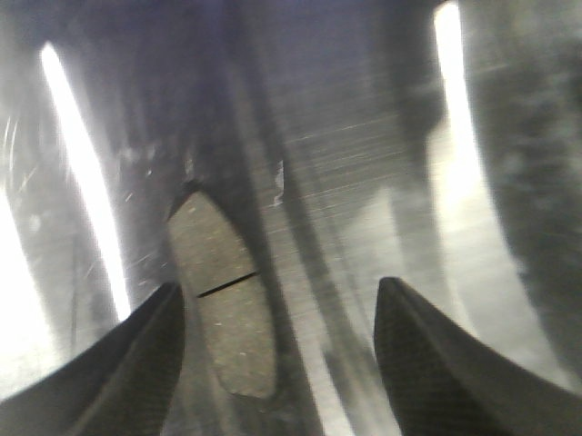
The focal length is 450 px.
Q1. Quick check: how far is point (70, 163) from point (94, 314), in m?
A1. 0.074 m

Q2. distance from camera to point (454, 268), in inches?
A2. 9.4 in

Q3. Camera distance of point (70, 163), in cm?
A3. 22.2 cm

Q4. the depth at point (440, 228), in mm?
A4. 243 mm

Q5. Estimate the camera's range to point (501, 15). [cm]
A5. 27.8 cm

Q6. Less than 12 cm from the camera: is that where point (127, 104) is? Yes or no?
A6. no

